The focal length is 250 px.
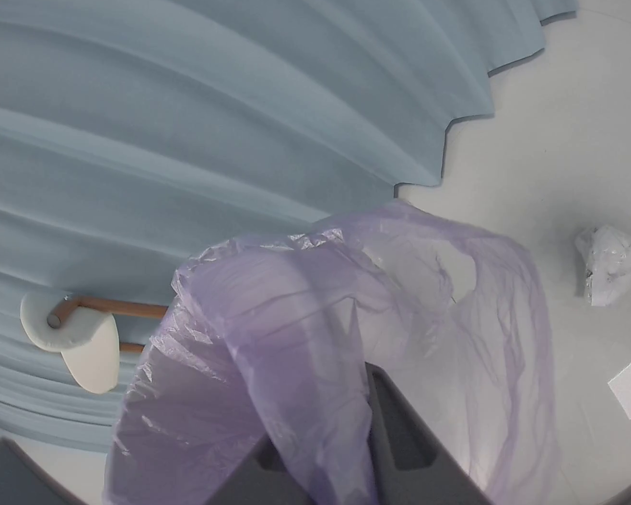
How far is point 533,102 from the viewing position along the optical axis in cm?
35.9

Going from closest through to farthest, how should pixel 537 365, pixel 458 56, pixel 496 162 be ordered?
pixel 537 365
pixel 458 56
pixel 496 162

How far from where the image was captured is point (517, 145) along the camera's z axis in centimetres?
39.1

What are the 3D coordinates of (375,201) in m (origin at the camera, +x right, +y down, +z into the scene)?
(0.139, -0.121, 0.564)

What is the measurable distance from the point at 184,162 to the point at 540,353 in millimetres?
611

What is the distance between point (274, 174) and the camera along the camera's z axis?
0.43m

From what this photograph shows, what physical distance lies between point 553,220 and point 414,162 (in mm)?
294

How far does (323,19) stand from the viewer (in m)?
0.30

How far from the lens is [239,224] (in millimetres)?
527

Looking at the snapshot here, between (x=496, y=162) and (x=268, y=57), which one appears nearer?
(x=268, y=57)

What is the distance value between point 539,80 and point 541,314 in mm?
511

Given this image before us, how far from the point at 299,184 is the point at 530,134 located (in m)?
0.49

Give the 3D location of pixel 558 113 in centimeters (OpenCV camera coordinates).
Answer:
(47.9, -28.2, 31.2)

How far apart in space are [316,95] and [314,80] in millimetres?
34

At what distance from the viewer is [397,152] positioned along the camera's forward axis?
45.2cm

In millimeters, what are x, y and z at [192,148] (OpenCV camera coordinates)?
(-195, -158, 353)

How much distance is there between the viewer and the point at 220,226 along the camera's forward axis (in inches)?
19.88

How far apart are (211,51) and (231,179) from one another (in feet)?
0.66

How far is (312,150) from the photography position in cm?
46.4

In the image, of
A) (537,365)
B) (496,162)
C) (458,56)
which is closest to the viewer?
(537,365)

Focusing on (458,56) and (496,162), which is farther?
(496,162)

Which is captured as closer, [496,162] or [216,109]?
[216,109]

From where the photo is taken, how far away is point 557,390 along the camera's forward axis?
250mm
